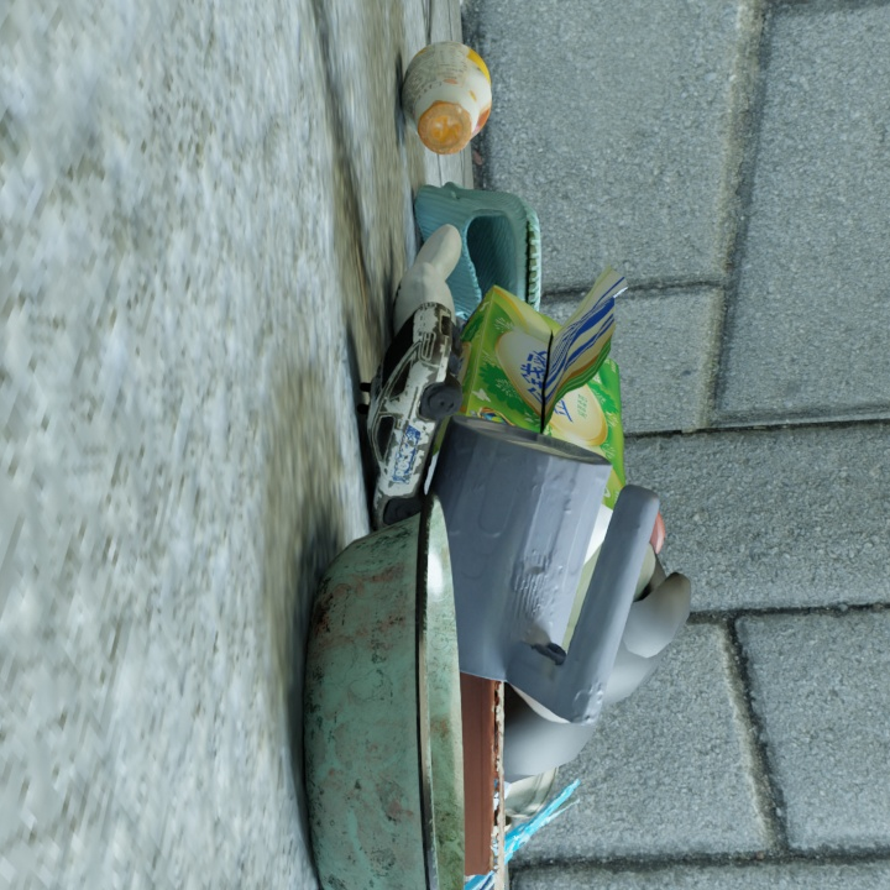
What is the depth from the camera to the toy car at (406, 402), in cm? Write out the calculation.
Edge pixels: (451, 311), (373, 527)
Real size parallel to the image plane ~ 10.0 cm
Size in the image = sqrt((451 - 373)**2 + (527 - 311)**2) = 230 px
Focal length ~ 1130 px
Depth = focal length * real size / size in the image = 1130 * 10.0 / 230 = 49.1 cm
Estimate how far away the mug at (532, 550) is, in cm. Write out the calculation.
Edge pixels: (559, 439), (490, 680)
Real size parallel to the image plane ~ 11.4 cm
Size in the image = sqrt((559 - 490)**2 + (680 - 439)**2) = 251 px
Depth = focal length * real size / size in the image = 1130 * 11.4 / 251 = 51.3 cm
